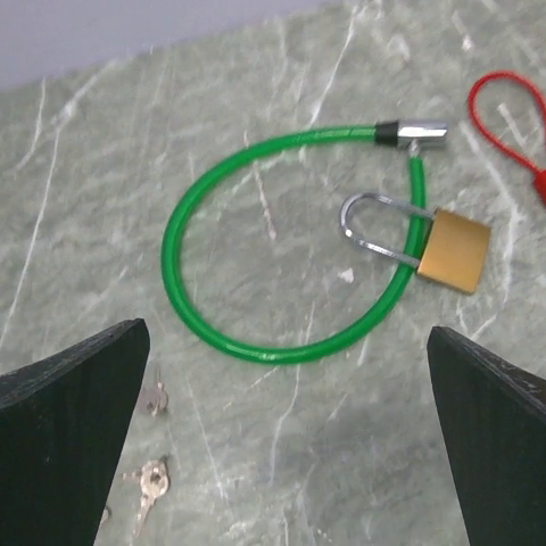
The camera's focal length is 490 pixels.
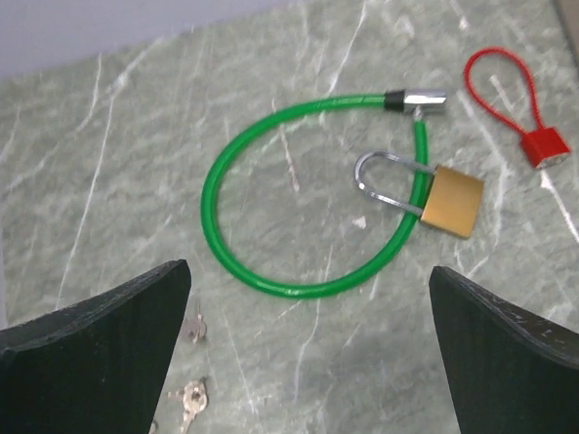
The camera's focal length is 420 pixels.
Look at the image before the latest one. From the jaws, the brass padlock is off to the right as seen in the photo.
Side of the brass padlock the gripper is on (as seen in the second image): left
